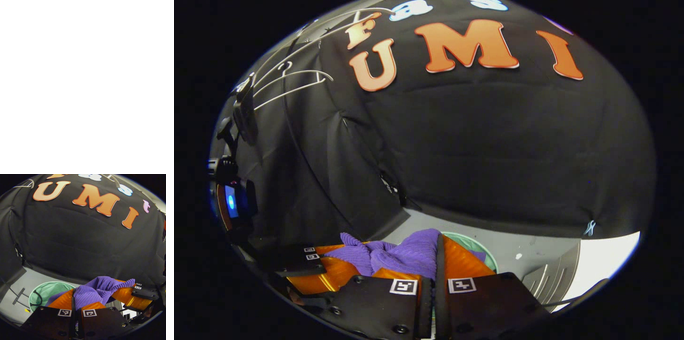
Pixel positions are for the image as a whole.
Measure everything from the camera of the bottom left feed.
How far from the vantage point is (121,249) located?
29.60 inches

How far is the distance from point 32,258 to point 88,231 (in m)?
0.699

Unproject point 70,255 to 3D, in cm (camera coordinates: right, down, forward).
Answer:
(-12.7, -2.0, 75.0)

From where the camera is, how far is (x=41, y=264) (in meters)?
0.789

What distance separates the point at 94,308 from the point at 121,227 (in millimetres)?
767

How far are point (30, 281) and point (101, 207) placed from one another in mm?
1067

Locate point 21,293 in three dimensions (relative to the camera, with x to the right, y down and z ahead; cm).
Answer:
(-57.6, 39.4, 42.3)

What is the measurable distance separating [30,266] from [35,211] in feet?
2.337

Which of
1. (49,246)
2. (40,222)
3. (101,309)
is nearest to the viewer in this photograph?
(101,309)

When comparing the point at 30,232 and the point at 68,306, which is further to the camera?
the point at 30,232

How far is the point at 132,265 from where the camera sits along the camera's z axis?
2.487 feet

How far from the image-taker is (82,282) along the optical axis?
991 mm

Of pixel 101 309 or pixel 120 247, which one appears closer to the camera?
pixel 101 309

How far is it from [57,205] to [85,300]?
68.8 cm

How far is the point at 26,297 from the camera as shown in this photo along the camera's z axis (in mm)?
428

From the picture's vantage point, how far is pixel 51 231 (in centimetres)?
58.1

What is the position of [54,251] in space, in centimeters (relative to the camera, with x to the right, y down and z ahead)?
(-29.2, -6.3, 70.4)

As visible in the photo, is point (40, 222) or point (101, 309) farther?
point (40, 222)

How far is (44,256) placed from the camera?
2.381 feet

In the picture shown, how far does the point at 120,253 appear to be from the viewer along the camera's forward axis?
0.787 metres

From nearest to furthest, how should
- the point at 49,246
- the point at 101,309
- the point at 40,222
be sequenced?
the point at 101,309 → the point at 40,222 → the point at 49,246

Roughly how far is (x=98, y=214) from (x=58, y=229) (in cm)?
37.9

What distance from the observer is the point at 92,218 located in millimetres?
550
